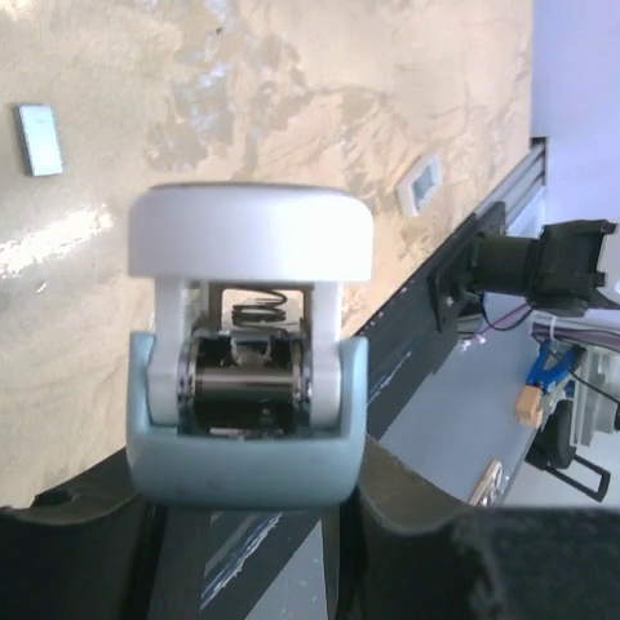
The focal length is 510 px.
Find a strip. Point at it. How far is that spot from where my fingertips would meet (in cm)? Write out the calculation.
Where the fingertips would meet: pixel (268, 397), depth ≈ 14.8 cm
Strip: pixel (39, 138), depth ≈ 18.7 cm
Forward = object depth - fingertip depth = 18.7 - 14.8 = 3.9 cm
Right of the fingertips ≈ -8.8 cm
Down from the fingertips ≈ -9.0 cm
Straight-line distance = sqrt(forward^2 + right^2 + down^2) = sqrt(3.9^2 + (-8.8)^2 + (-9.0)^2) = 13.2 cm
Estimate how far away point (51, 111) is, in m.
0.19
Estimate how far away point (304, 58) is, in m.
0.30
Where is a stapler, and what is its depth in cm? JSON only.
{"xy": [249, 244], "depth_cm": 6.5}
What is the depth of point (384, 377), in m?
0.44
